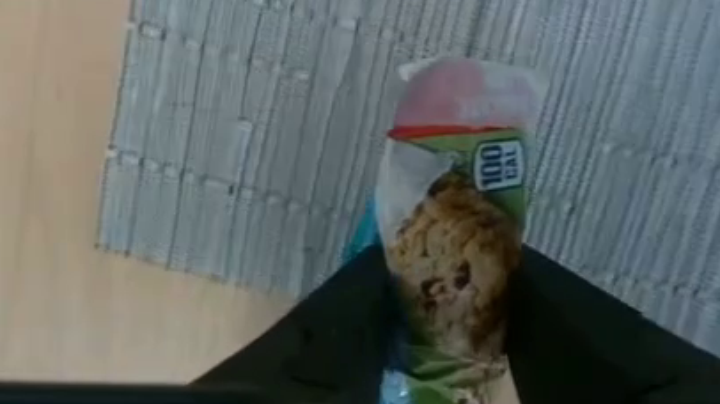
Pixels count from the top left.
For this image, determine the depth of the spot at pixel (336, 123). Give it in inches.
Approximately 4.4 in.
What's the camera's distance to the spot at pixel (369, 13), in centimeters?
Roughly 10.7 cm from the viewpoint.
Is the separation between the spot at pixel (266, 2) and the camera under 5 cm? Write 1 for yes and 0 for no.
0
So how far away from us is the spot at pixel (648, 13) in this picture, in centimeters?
10.6 cm from the camera.
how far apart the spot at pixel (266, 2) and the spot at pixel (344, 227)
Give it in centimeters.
Just about 4.6 cm.
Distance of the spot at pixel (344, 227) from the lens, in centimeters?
Maybe 11.6 cm.
